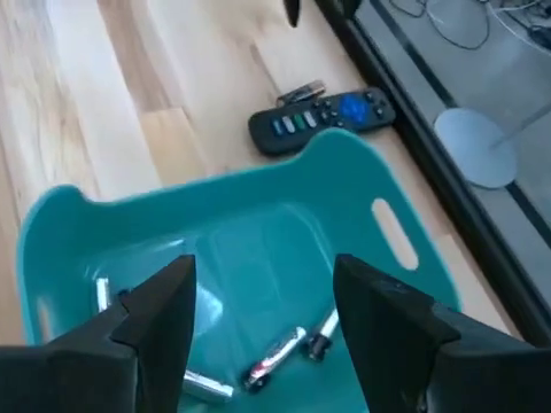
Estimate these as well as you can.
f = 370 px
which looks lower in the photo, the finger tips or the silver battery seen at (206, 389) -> the silver battery seen at (206, 389)
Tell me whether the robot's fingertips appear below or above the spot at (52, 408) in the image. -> above
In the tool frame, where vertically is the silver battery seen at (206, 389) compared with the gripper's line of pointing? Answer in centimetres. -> down by 11.6 centimeters
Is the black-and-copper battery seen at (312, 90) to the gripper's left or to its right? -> right
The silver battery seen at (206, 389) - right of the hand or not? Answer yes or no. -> no
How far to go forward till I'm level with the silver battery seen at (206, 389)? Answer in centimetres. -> 6.6 centimeters
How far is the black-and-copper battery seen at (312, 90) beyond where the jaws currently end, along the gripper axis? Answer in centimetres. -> 25.6 centimeters
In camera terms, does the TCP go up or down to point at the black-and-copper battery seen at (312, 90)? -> up
